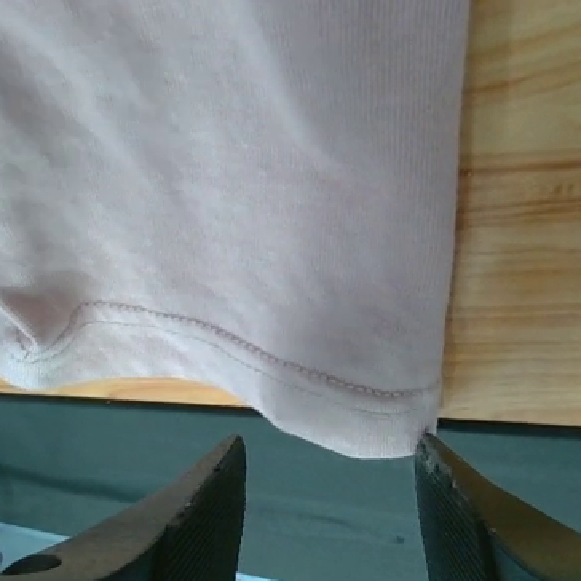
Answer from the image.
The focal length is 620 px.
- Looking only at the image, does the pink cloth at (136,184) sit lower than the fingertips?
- no
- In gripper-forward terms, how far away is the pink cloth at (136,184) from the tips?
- 0.9 inches
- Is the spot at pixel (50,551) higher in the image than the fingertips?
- no
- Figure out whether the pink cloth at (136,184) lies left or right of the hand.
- left
